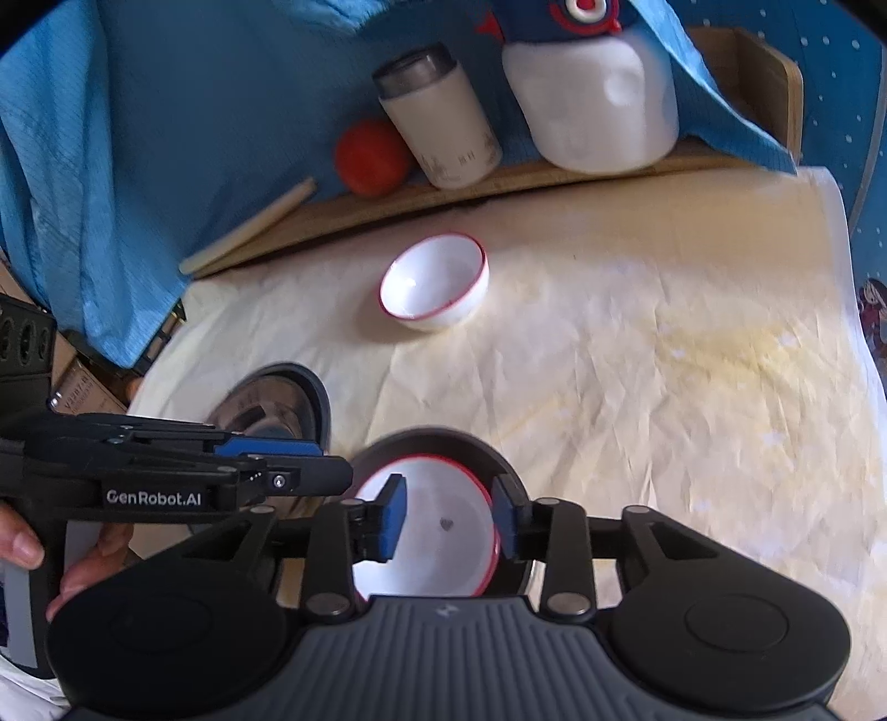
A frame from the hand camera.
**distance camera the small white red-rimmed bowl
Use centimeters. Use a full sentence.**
The z-distance from the camera to the small white red-rimmed bowl is 33.6 cm.

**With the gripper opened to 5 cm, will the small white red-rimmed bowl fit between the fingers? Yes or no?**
no

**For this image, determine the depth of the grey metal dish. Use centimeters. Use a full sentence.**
The range from the camera to the grey metal dish is 20.8 cm.

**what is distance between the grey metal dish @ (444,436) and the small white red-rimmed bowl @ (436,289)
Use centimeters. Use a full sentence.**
The vector from the grey metal dish to the small white red-rimmed bowl has a length of 16.6 cm.

